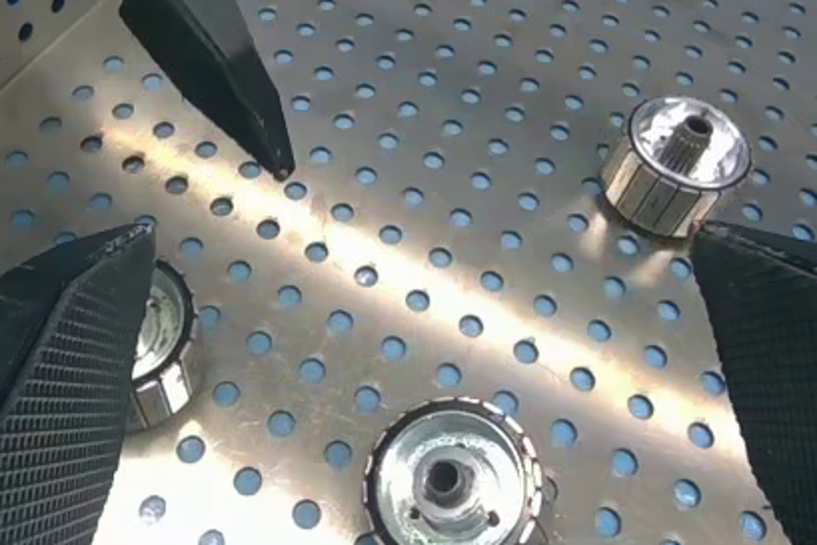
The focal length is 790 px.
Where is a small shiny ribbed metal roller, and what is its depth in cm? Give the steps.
Pixel: (682, 154)
Endpoints: (619, 214), (721, 112)
Size in the image = √((721 - 619)² + (214 - 112)²) = 144 px
Physical size ≈ 4.7 cm
Depth = focal length · physical size / size in the image = 790 · 4.7 / 144 = 25.8 cm
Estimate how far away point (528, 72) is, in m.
0.305
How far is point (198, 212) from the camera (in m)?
0.255
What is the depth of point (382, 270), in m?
0.247
